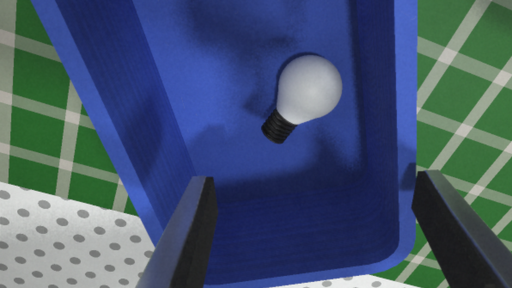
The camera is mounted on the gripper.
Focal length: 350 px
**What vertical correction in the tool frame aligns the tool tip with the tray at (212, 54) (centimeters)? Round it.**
3 up

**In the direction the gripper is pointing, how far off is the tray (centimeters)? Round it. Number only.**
5

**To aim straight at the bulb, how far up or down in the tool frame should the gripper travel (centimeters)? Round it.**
2 up

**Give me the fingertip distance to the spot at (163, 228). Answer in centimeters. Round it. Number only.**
6

